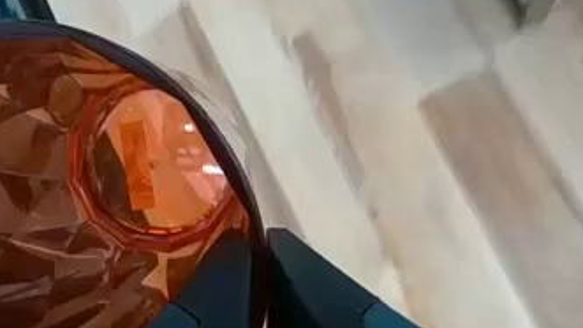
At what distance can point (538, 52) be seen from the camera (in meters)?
0.278

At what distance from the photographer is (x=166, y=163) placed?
128mm

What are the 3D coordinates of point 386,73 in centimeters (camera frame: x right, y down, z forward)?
(4.7, -4.7, 30.1)

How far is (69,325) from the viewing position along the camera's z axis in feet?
0.389

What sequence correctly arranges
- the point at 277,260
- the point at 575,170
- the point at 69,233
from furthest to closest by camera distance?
1. the point at 575,170
2. the point at 69,233
3. the point at 277,260

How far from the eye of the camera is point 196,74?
338mm

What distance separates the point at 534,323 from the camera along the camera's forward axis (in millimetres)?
288

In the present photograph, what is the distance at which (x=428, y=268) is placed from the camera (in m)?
0.302

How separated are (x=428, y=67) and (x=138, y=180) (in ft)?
0.661

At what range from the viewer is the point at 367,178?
30.9cm

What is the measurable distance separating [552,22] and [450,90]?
5.2 cm

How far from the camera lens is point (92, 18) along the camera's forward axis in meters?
0.362

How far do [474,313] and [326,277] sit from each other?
0.772ft

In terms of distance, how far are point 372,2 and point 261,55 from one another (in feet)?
0.217

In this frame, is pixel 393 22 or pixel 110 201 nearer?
pixel 110 201

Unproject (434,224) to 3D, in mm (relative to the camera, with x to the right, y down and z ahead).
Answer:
(70, 30, 299)

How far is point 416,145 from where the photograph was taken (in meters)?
0.299

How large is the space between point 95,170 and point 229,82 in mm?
210

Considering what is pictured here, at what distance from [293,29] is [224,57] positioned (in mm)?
44

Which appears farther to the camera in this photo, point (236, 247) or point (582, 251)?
point (582, 251)

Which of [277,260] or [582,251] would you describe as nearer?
[277,260]

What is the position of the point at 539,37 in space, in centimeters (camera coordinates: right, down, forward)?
(11.2, -5.8, 27.8)

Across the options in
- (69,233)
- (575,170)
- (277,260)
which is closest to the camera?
(277,260)
